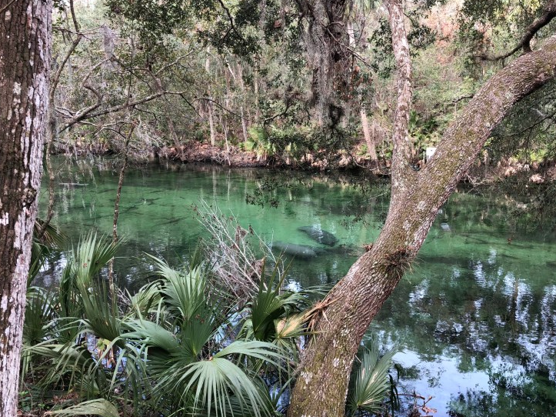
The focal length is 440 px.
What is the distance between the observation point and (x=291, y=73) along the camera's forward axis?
352 inches

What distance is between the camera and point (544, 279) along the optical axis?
32.0 feet

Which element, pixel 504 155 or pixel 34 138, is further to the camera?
pixel 504 155

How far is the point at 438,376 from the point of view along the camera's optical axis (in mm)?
6070

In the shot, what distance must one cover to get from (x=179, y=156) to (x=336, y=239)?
18.3 m

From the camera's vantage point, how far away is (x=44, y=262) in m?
4.46

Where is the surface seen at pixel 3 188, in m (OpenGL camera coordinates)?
(-1.18, 0.09, -1.89)

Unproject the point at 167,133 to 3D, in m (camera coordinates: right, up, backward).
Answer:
(-6.65, 4.52, -26.21)

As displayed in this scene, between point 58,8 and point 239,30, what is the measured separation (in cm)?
283

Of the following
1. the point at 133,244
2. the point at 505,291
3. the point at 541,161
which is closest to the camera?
the point at 505,291

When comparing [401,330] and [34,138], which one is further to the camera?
[401,330]

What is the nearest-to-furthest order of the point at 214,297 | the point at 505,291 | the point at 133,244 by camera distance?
the point at 214,297, the point at 505,291, the point at 133,244

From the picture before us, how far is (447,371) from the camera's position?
6.19 meters

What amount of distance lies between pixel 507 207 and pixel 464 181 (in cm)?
343

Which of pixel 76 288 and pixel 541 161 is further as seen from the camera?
pixel 541 161

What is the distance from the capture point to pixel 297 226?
14.4 metres

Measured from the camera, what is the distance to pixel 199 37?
707 cm

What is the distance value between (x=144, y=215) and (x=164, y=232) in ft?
8.92

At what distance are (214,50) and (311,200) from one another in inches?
375

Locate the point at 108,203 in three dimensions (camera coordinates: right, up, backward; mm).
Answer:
(-6487, 199, -16841)

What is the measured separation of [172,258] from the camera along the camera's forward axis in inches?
414

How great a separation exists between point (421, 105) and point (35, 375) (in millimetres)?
21762

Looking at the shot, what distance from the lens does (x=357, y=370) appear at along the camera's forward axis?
492cm
